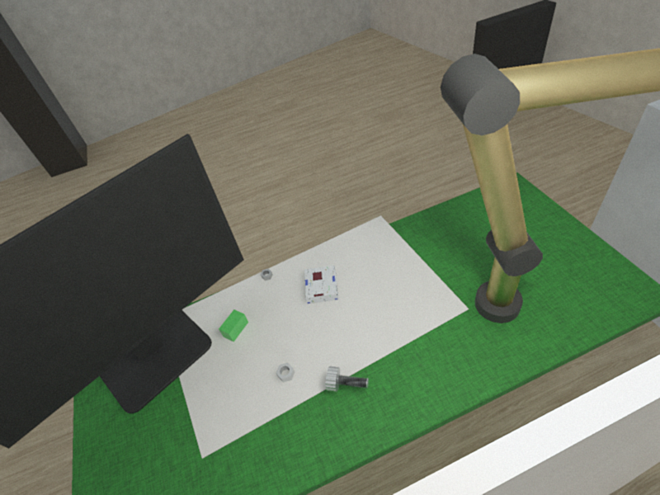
(1) What distance separates the box located at (321, 285) from the camera in mm? Return JSON.
Solution: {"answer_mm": 995}
(2) What distance separates the bolt located at (342, 379) from the camera in mm? Return JSON.
Solution: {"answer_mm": 825}
(3) What distance separates the nut located at (284, 368) from the camera in mm? Return JSON.
Solution: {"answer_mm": 882}
(4) What distance separates the monitor located at (110, 289) from the camera in mm? Return JSON.
Solution: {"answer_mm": 783}
(5) What distance separates the point at (502, 93) from the camera in mm? Return JSON.
Solution: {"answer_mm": 500}
(6) What distance separates the point at (507, 291) from the camera in mm? Return JSON.
Solution: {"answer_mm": 841}
(7) Guess how far the point at (278, 341) is from the lens. (in mm) Return JSON.
Solution: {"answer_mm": 937}
(8) does the point at (455, 282) exceed 2000 mm in distance from the camera
Return JSON.
Solution: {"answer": false}
